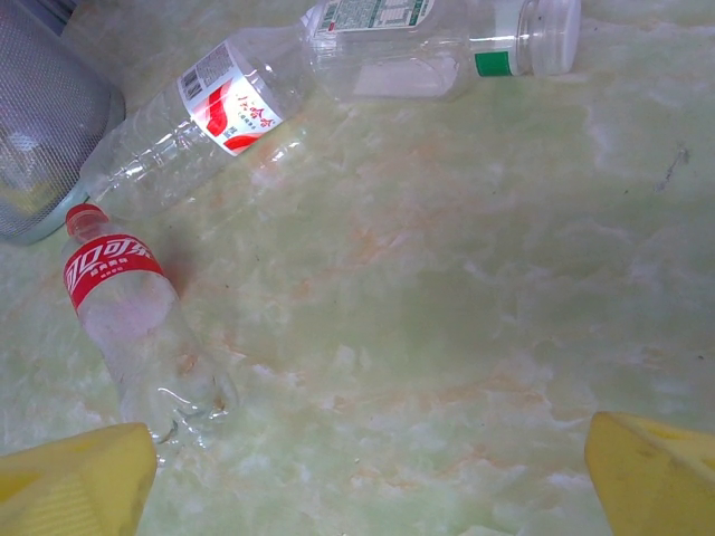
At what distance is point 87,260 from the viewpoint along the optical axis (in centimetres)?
29.3

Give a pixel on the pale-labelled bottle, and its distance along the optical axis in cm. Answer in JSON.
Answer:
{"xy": [413, 34], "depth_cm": 24.6}

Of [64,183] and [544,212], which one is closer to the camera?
[544,212]

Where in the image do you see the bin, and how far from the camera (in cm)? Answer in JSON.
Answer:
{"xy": [45, 124], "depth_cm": 37.2}

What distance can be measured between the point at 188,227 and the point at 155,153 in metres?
0.06

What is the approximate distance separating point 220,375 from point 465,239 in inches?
6.47

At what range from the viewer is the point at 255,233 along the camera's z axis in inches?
12.54

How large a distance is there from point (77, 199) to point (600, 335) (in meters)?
0.46

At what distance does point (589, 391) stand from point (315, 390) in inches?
5.64

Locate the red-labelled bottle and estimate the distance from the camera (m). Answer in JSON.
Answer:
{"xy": [121, 295], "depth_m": 0.275}

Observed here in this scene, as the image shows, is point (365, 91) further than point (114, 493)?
Yes

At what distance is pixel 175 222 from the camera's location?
0.36m

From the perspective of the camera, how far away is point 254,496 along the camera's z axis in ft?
0.81

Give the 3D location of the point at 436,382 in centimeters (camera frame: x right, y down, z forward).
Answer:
(3.9, 5.9, 22.6)

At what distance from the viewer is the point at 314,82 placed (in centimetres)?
35.1

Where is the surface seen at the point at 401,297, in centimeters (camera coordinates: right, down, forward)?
(2.4, 1.7, 25.2)

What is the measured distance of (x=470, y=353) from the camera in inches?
8.83

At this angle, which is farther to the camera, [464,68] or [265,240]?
[265,240]

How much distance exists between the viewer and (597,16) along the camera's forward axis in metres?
0.26

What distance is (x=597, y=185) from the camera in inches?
8.92

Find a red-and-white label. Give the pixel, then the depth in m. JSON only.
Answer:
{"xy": [213, 112], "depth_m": 0.309}
